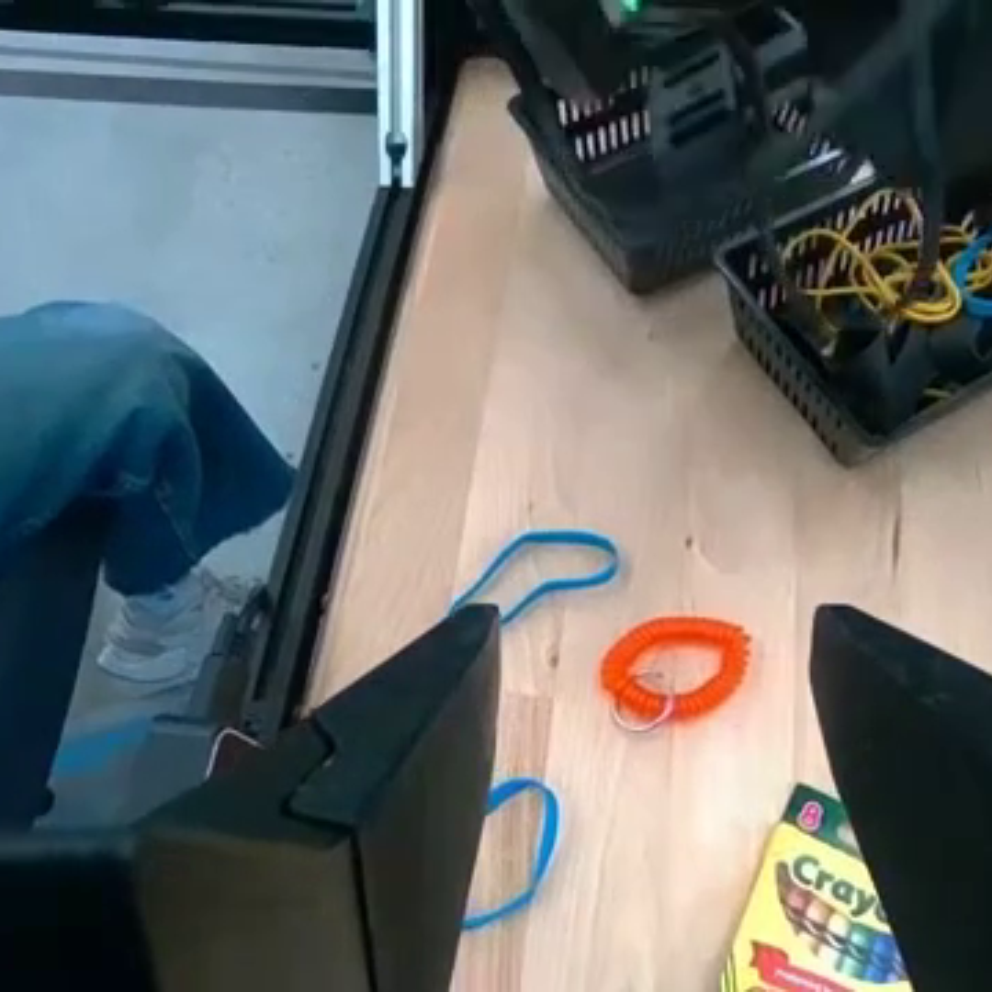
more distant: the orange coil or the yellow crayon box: the orange coil
